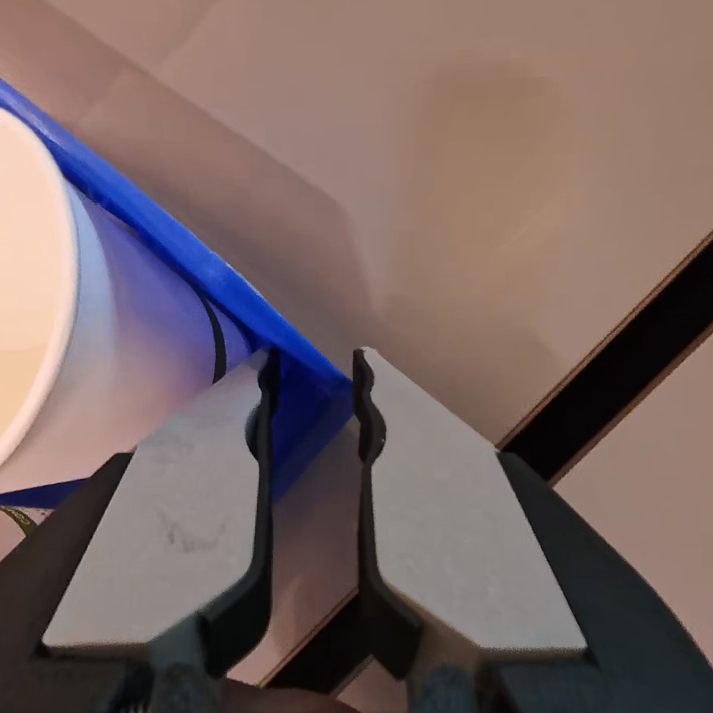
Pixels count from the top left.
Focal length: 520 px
From the viewpoint of this photo, the spot at (139, 84) is 25.3 cm away.
As far as I can tell, the blue bin at (129, 191) is 11.2 cm from the camera.
The spot at (422, 14) has a depth from the camera of 21.6 cm.
Between the spot at (479, 660) and the spot at (389, 184), the greater distance from the camera belongs to the spot at (389, 184).
